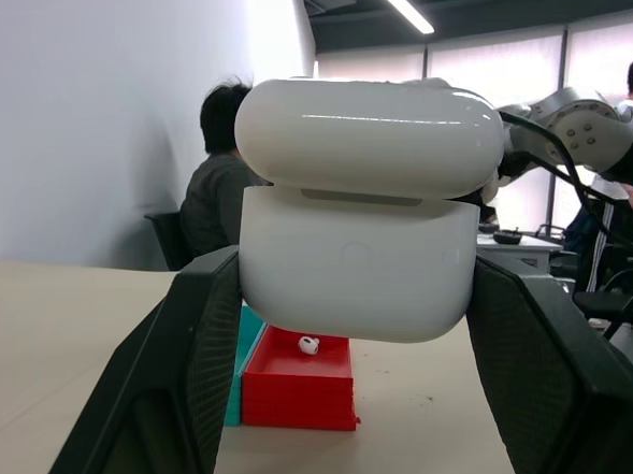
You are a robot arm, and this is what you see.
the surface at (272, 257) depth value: 3.5 inches
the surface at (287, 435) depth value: 10.7 inches
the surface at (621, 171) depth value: 13.6 inches
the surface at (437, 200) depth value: 3.4 inches
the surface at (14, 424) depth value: 10.7 inches
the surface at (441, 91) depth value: 3.1 inches
